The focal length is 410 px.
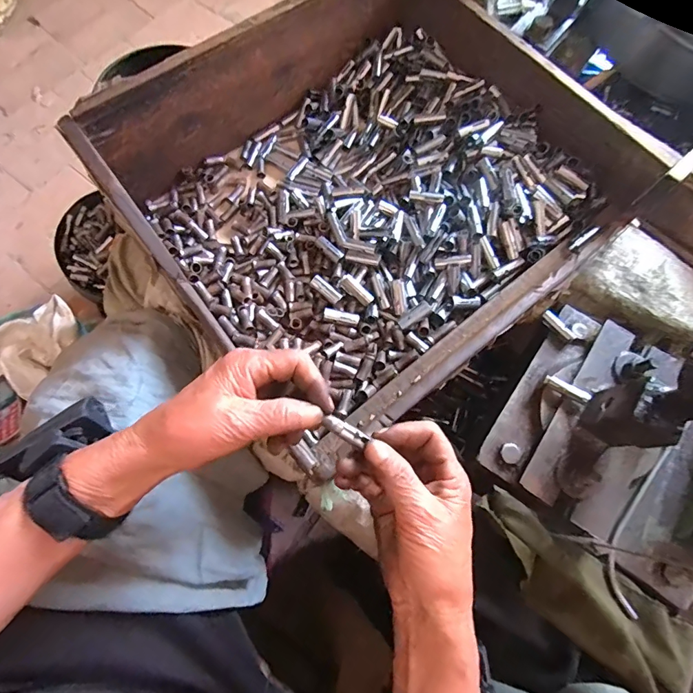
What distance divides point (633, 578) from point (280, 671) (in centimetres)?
47.5

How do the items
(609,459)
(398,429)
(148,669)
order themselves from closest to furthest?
(398,429)
(148,669)
(609,459)

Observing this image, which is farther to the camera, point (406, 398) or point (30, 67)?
point (30, 67)

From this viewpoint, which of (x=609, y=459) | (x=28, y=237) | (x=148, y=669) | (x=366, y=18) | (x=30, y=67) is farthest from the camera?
(x=30, y=67)

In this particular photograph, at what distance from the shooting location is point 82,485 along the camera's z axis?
259mm

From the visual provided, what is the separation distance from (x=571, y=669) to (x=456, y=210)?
42.9 centimetres

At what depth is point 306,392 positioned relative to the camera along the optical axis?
0.941ft

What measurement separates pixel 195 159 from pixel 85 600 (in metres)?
0.457

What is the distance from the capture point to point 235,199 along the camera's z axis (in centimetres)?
48.7

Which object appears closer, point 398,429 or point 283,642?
point 398,429

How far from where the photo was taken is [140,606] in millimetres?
349

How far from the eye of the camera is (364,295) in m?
0.428

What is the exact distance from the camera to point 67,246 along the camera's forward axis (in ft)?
2.219

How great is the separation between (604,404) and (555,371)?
0.061 metres

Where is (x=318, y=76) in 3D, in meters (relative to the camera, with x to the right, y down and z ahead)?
(-0.036, -0.345, 0.512)

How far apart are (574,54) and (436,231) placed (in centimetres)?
41.5

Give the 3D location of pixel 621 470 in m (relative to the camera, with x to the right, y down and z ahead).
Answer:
(0.257, 0.115, 0.404)

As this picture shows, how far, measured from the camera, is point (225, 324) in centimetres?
40.2

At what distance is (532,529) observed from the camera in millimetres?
378

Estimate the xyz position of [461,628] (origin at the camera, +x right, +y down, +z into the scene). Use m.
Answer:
(0.072, 0.175, 0.269)

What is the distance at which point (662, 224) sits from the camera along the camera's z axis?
1.755 feet

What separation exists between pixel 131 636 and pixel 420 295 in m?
0.405

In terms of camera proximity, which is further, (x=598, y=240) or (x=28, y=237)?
(x=28, y=237)
